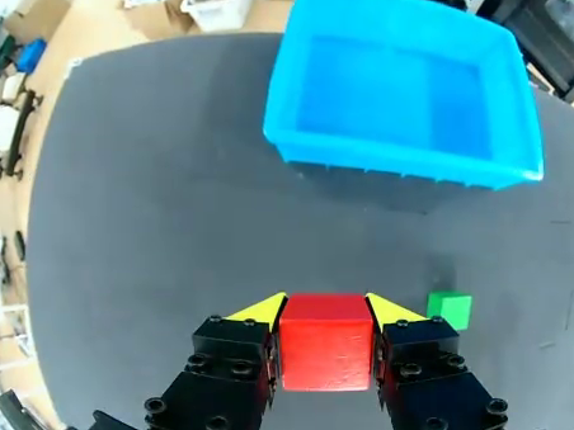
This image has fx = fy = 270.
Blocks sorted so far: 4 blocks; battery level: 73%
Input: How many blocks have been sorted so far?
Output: So far, 4 blocks have been sorted.
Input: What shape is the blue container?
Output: Rectangular, with an open top
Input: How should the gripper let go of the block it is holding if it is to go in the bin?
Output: Move it over the open bin, lower it, and then open the jaws gently.
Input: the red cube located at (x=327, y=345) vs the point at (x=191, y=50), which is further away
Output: the point at (x=191, y=50)
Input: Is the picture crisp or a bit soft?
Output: A bit soft and blurry
